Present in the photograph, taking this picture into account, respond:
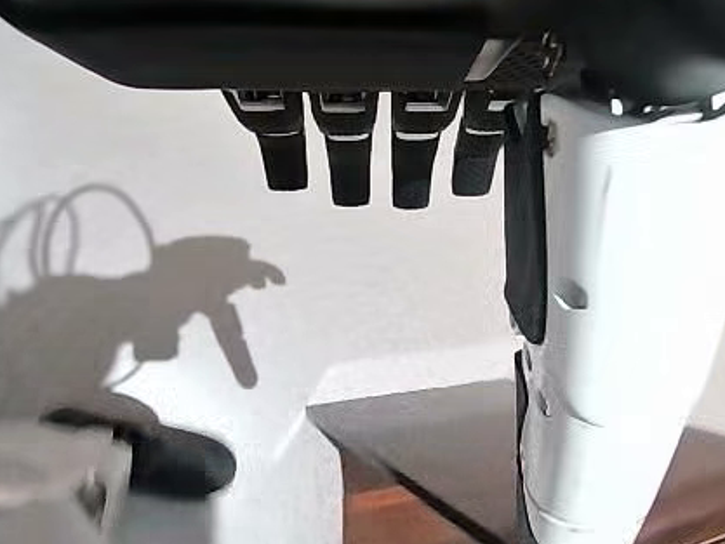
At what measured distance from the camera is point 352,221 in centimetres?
64.1

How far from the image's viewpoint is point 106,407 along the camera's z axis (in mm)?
529

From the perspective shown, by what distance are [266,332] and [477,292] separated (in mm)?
256

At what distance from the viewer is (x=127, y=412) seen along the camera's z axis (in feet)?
1.753

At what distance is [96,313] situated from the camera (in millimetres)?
539

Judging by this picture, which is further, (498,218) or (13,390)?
(498,218)

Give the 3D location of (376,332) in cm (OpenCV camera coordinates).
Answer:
(1.6, 6.7, 62.7)

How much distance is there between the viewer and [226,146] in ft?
1.998

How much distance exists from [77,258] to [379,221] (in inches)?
12.24

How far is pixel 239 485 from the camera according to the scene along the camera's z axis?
1.816 feet

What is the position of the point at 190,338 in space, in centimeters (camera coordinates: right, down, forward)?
(-16.7, 6.4, 56.2)

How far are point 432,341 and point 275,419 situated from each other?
19.3 cm

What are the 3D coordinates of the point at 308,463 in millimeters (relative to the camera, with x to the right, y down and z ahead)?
(-53, 190, 578)

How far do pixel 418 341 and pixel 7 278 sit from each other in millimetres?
405

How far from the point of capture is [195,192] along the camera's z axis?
1.931 feet

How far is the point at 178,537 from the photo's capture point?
0.529 metres

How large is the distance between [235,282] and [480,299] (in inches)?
11.37

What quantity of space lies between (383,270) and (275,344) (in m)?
0.147

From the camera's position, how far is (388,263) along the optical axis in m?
0.648
